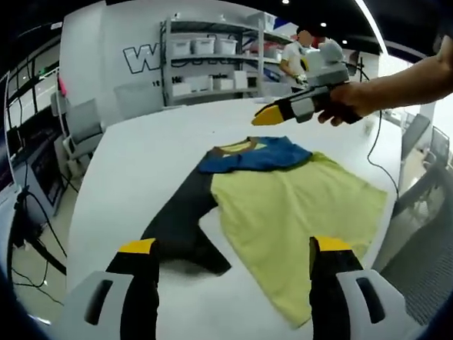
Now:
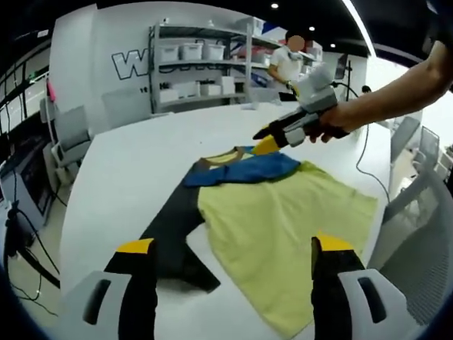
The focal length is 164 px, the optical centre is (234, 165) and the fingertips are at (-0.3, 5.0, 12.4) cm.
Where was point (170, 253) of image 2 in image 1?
[181, 236]
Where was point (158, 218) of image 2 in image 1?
[171, 202]
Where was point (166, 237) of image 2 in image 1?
[178, 220]
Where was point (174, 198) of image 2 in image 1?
[187, 183]
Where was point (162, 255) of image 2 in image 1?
[173, 238]
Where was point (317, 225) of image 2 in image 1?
[327, 214]
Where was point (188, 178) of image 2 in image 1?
[202, 164]
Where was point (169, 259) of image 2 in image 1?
[180, 241]
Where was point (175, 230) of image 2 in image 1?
[188, 213]
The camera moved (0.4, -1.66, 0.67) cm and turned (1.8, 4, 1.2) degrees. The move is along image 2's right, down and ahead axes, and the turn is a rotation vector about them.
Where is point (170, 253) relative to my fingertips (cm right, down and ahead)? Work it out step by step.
Same point in image 1: (181, 236)
Lens distortion: too large to triangulate
Depth: about 19.3 cm
Right of the camera: about -9.0 cm
Down from the camera: about 12.5 cm
From the fingertips = (right, down, depth) - fingertips = (-9.0, 12.5, 19.3) - (-0.3, 5.0, 12.4) = (-8.7, 7.5, 6.9) cm
If I closed now, would that point be between the fingertips? no
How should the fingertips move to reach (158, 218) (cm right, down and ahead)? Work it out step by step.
Same point in image 1: (171, 202)
Lens distortion: too large to triangulate
Depth: about 26.1 cm
Right of the camera: about -13.7 cm
Down from the camera: about 9.7 cm
From the fingertips = (right, down, depth) - fingertips = (-13.7, 9.7, 26.1) - (-0.3, 5.0, 12.4) = (-13.4, 4.7, 13.7) cm
If I closed now, would that point be between the fingertips? no
